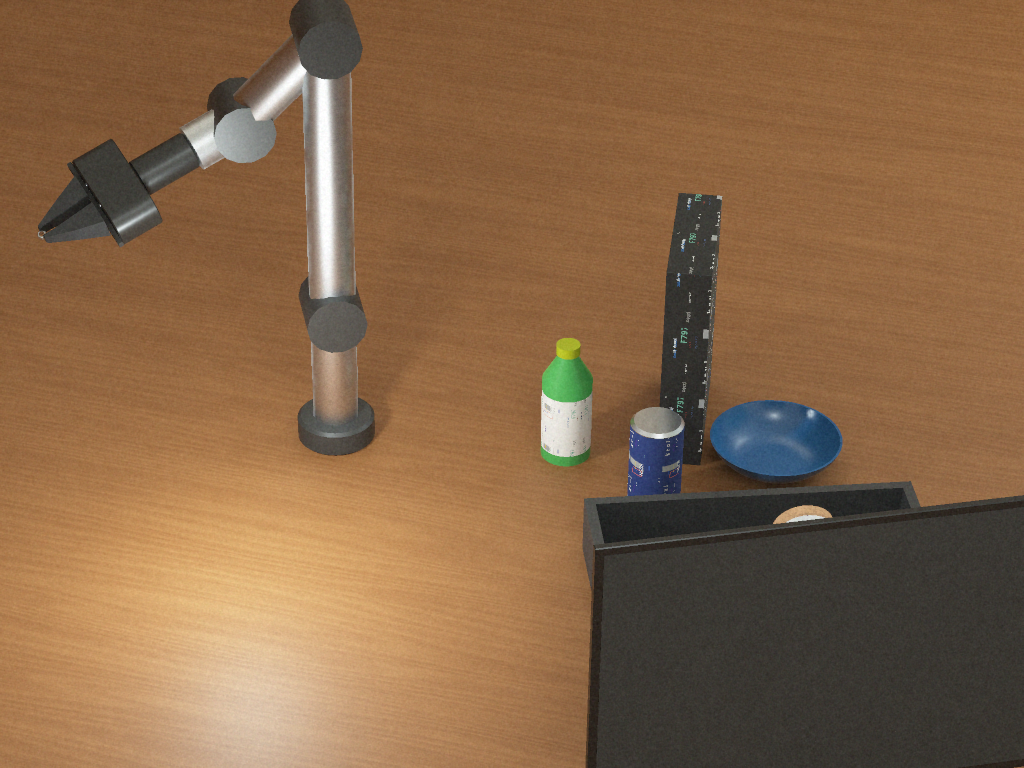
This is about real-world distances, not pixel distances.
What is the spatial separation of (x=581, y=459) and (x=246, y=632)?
1.723 ft

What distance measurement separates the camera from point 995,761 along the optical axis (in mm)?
2725

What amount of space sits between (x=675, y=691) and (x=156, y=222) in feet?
3.127

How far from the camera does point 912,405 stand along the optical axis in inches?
136.43

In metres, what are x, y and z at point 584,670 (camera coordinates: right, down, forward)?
(0.083, 0.328, 3.010)

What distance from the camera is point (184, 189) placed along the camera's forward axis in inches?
154.28

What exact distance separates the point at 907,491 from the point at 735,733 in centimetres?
64.4

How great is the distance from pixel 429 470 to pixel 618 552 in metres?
0.887

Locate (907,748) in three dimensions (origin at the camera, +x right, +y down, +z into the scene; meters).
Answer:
(0.404, 0.372, 2.688)

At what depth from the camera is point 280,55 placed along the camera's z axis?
3091 millimetres

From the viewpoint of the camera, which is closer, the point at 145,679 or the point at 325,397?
the point at 145,679

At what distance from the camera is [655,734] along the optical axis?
260.7cm

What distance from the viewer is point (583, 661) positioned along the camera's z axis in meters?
3.023

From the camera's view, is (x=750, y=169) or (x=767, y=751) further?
(x=750, y=169)

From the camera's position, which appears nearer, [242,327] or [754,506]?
[754,506]

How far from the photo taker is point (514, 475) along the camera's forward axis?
3.325 m

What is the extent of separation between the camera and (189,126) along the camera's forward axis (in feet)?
10.376
